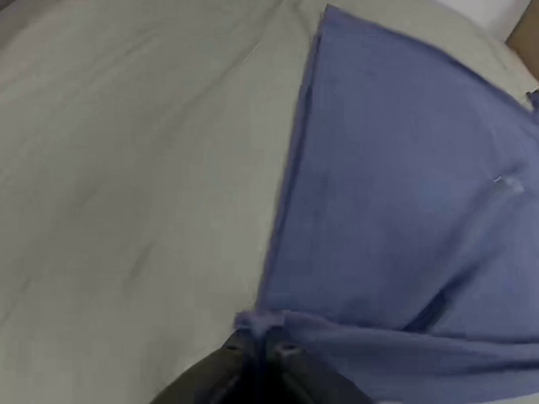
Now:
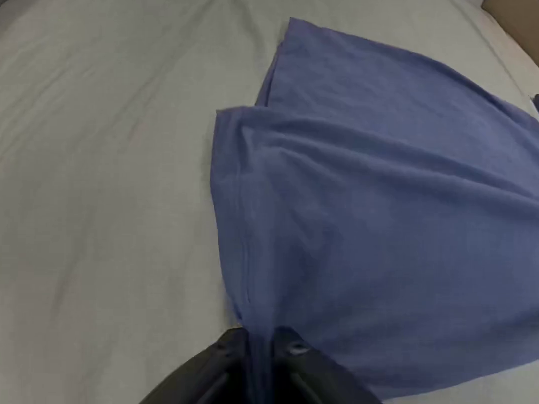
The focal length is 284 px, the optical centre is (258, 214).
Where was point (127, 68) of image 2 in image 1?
[197, 56]
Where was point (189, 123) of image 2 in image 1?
[265, 117]
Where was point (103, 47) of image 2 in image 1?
[167, 32]
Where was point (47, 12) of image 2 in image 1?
out of view
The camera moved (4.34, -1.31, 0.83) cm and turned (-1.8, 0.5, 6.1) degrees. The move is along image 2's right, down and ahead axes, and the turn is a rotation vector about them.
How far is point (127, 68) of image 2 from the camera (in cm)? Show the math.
Match in image 1: (197, 56)
Lens distortion: too large to triangulate
Depth by eye ≈ 21.3 cm
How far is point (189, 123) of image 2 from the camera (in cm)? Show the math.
Match in image 1: (265, 117)
Lens distortion: small
Corrected for the turn = (265, 117) rotated by (1.8, -0.5, -6.1) degrees = (252, 107)
Shift in x = 252 − 189 = 63 px
Pixels from centre = 252 − 258 = -6 px
Depth = (focal length × move right − pixels from centre × move ahead) / shift = (284 × 4.34 − (-6) × 0.83) / 63 = (1232.56 − (-4.98)) / 63 = 1237.54 / 63 = 19.6 cm
